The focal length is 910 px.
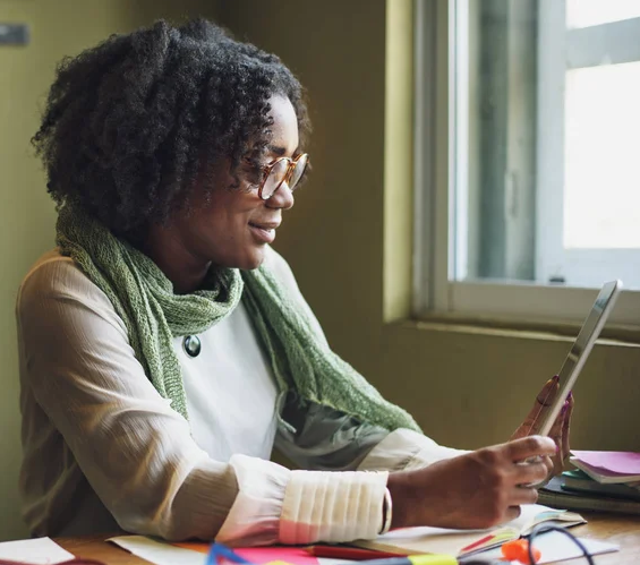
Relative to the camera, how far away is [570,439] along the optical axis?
158cm

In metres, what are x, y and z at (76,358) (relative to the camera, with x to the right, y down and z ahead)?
(-0.31, 0.10, 1.15)

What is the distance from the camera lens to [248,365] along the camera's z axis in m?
1.56

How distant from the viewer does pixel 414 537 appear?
106cm

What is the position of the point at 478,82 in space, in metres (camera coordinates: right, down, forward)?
(0.33, -0.42, 1.91)

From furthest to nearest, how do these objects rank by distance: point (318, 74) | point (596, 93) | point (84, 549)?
point (318, 74), point (596, 93), point (84, 549)

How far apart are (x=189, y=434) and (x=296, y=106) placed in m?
0.65

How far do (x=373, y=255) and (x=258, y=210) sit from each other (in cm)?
61

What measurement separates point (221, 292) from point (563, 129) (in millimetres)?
752

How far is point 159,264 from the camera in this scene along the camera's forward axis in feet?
4.76

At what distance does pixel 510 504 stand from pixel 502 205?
95 centimetres

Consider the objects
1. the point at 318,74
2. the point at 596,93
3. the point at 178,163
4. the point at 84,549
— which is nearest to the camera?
the point at 84,549

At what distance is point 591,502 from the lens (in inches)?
47.8

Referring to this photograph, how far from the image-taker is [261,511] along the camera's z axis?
1023mm

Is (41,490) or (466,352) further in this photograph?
(466,352)

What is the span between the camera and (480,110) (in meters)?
1.91

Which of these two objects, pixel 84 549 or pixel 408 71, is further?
pixel 408 71

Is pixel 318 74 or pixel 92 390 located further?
pixel 318 74

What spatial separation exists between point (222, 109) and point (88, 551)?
66 cm

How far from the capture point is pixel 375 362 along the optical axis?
195 cm

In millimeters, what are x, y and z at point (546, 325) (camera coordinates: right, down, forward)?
(417, 79, 1669)

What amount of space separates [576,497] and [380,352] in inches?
29.8

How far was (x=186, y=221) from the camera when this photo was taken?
140 centimetres
